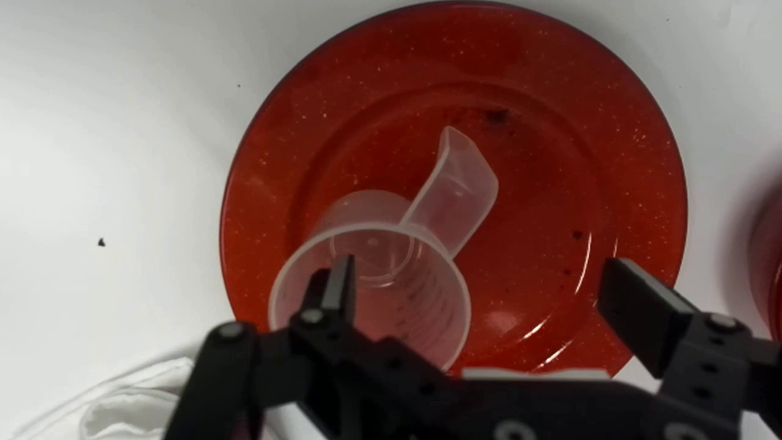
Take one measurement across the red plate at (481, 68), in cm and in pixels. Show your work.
Real span ~ 23.8 cm
Edge pixels: (243, 139), (685, 227)
Span in the image = sqrt((685 - 243)**2 + (227 - 139)**2) = 451 px
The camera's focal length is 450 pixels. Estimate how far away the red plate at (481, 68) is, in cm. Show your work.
Depth = focal length * real span / span in the image = 450 * 23.8 / 451 = 23.7 cm
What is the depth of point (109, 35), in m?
0.236
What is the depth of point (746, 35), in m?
0.246
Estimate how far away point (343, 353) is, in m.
0.099
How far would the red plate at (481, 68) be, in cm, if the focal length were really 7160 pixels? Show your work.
Depth = focal length * real span / span in the image = 7160 * 23.8 / 451 = 377.8 cm
